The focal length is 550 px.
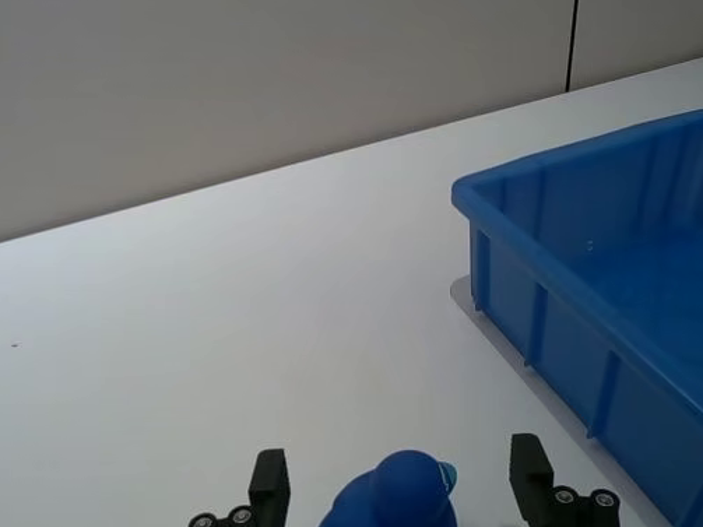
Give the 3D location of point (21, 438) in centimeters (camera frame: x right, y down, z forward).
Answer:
(-15.0, 8.0, 25.3)

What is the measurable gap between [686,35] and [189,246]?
547mm

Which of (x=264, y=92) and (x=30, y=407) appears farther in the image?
(x=264, y=92)

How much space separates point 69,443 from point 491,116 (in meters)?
0.413

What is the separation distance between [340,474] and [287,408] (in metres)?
0.043

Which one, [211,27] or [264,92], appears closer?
[211,27]

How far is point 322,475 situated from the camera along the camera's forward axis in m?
0.227

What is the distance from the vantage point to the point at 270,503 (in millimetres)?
162

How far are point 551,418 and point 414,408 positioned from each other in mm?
60

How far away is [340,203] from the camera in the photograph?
399mm

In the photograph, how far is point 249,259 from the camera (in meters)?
0.353

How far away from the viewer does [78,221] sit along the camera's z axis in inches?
17.25

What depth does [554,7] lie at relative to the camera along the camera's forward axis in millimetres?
497

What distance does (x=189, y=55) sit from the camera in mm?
416

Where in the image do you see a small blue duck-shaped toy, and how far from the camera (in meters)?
(393, 512), 0.164 meters

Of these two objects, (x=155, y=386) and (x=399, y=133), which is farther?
(x=399, y=133)

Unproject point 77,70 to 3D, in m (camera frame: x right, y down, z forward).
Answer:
(-0.192, -0.135, 0.393)

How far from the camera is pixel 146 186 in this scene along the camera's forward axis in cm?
44.5
